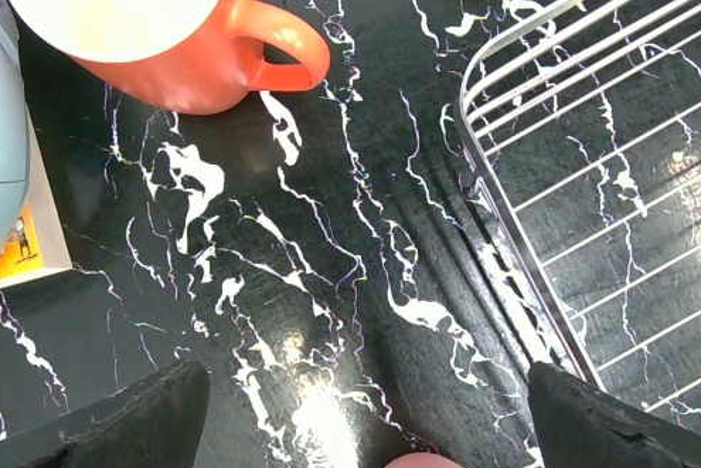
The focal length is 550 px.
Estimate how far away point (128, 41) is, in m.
0.193
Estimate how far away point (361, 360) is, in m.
0.294
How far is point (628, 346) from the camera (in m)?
0.293
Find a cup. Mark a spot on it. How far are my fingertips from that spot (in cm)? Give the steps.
Where the fingertips would meet: at (370, 372), depth ≈ 14.9 cm
Cup: at (172, 29), depth ≈ 19.0 cm
Ahead = object depth - fingertip depth = 19.0 - 14.9 = 4.1 cm
Right of the fingertips ≈ -6.9 cm
Down from the fingertips ≈ -11.3 cm
Straight-line distance = sqrt(ahead^2 + right^2 + down^2) = sqrt(4.1^2 + (-6.9)^2 + (-11.3)^2) = 13.9 cm
